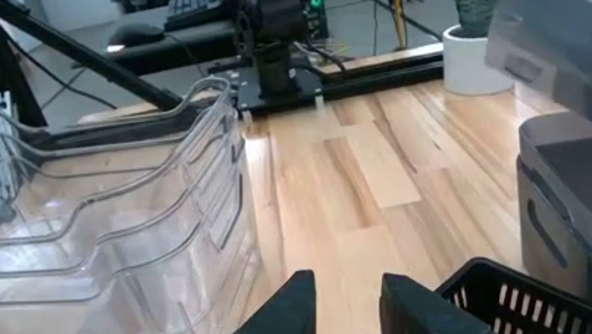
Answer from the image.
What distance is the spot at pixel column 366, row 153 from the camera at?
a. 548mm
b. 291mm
a
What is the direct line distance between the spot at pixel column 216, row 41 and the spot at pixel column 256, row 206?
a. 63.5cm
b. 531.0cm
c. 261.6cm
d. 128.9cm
a
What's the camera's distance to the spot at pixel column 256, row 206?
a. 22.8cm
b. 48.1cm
b
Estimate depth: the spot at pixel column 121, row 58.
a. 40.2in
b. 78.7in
a
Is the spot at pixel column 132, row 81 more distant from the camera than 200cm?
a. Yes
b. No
b
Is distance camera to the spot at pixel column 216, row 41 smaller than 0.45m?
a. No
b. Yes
a
